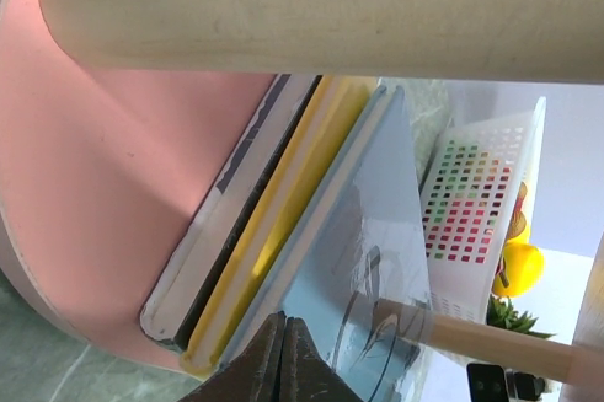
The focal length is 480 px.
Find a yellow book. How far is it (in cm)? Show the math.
Location: (336, 106)
Edge pixels: (255, 210), (291, 231)
Size in the image = √((291 - 255)² + (231 - 210)²) = 42 px
Physical size ≈ 1.5 cm
Depth = focal length · physical size / size in the image = 480 · 1.5 / 42 = 17.1 cm
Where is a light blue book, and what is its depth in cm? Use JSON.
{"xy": [352, 252], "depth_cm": 20.8}
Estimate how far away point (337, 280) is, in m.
0.201
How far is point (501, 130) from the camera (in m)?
0.523
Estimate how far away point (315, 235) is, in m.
0.172
